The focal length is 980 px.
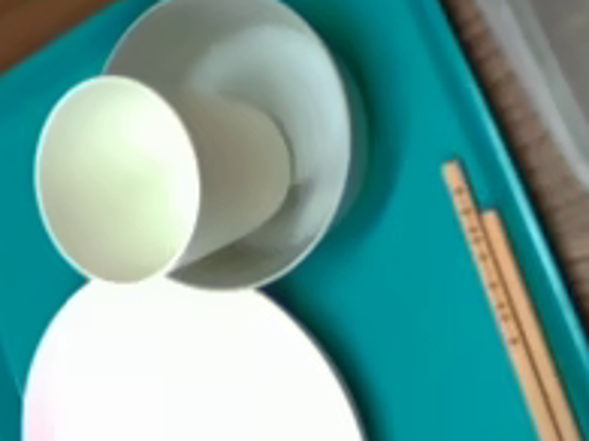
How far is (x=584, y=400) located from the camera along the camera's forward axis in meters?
0.370

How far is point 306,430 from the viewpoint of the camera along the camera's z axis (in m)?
0.424

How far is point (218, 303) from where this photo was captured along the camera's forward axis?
42.8 centimetres

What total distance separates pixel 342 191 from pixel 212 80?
0.092m

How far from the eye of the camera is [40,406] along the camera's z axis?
1.562ft

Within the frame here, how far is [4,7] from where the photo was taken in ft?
1.638

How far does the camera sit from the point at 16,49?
497 mm

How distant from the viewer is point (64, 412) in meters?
0.475

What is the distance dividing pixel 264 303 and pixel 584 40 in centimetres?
16.4

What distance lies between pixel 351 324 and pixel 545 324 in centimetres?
8.1

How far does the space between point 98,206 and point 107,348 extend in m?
0.113

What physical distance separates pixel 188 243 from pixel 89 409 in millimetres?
164

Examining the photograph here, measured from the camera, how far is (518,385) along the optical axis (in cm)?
38.2

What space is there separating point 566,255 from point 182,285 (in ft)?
0.534

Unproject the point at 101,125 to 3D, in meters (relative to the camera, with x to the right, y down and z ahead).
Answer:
(-0.071, -0.035, 0.356)

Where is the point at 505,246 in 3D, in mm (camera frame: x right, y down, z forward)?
(79, 9, 375)

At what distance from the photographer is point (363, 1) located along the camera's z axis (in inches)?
15.62

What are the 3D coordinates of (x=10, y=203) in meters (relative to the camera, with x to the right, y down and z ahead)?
(-0.148, -0.009, 0.503)
